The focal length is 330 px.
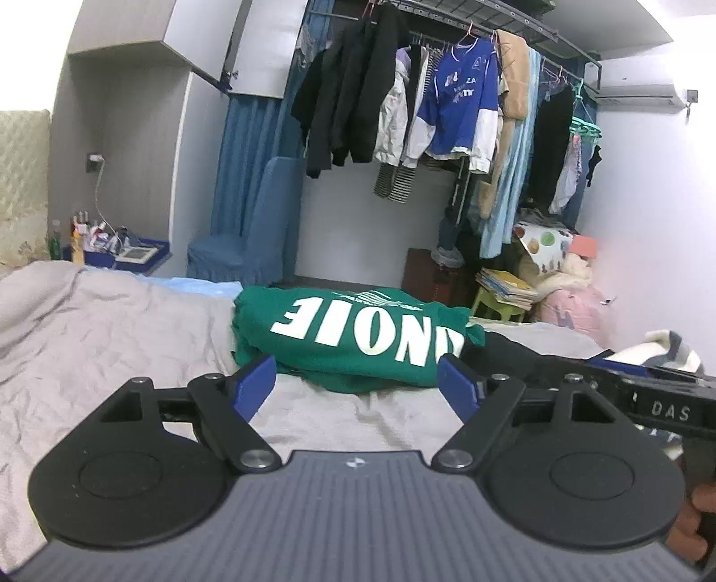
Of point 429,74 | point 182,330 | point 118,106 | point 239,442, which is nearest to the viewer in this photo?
point 239,442

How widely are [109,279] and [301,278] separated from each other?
179.0 centimetres

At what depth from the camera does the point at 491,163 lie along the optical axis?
4.685 ft

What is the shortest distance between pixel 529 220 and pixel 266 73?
1828 millimetres

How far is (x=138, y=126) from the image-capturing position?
1131 millimetres

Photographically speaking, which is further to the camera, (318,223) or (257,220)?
(318,223)

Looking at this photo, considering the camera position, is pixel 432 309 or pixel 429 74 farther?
pixel 429 74

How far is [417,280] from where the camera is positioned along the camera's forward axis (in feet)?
7.650

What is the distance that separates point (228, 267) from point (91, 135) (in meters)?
0.956

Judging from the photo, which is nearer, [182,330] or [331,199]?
[182,330]

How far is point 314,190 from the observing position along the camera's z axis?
2.239 m

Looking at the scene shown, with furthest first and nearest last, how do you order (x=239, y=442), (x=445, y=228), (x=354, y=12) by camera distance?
(x=445, y=228) > (x=354, y=12) > (x=239, y=442)

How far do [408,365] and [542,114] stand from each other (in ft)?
5.306

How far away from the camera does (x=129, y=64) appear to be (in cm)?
95.2

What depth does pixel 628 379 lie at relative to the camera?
12.0 cm

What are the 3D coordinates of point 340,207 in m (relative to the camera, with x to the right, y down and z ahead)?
(-0.112, -0.520, 2.328)

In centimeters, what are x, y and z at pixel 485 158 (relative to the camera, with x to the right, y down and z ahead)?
(53.0, -50.7, 125.1)

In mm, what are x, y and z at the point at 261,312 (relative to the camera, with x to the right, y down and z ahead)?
(-156, 51, 535)

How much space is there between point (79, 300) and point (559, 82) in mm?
2178

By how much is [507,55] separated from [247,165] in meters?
1.666

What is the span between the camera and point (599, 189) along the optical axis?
5.855ft

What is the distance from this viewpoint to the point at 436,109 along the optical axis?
1.494 metres

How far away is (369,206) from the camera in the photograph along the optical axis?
2361mm
